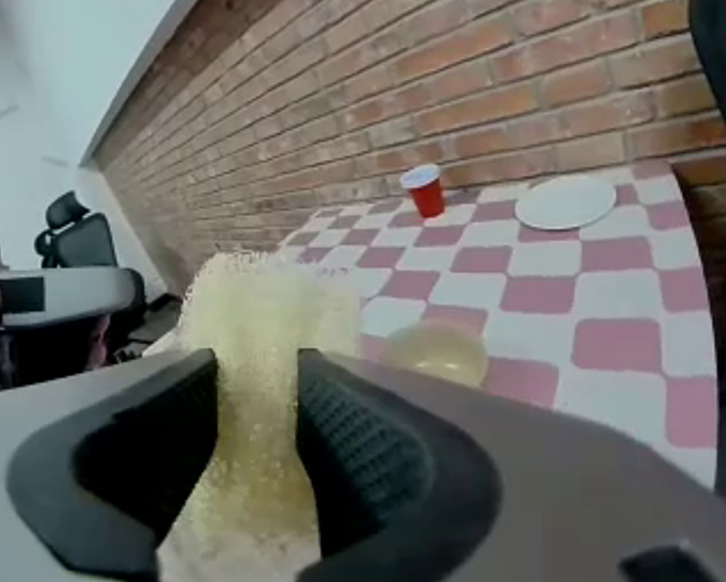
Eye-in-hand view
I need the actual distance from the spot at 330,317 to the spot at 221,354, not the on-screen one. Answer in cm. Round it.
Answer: 4
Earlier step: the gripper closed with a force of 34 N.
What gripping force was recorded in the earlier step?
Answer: The recorded gripping force was 34 N.
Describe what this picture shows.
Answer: A gripper squeezes a pale yellow, sponge-like object above a table with a checkered cover, with other tableware on it and a wall behind.
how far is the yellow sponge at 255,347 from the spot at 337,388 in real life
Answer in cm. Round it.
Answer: 4
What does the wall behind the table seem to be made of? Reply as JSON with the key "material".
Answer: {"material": "brick"}
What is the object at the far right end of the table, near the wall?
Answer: It is a white plate.
